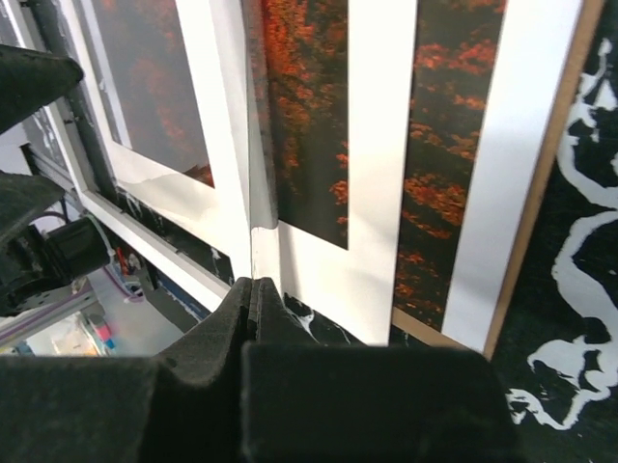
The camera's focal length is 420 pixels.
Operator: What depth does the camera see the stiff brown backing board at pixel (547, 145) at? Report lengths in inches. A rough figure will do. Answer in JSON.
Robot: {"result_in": 5}
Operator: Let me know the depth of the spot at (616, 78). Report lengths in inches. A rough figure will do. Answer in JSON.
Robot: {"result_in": 4}
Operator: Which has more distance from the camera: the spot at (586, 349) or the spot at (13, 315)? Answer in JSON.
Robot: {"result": "spot at (13, 315)"}
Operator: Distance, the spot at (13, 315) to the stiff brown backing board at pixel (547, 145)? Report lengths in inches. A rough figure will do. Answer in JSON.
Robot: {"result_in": 18}
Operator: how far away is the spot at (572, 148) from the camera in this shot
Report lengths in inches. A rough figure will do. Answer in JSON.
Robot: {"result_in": 5}
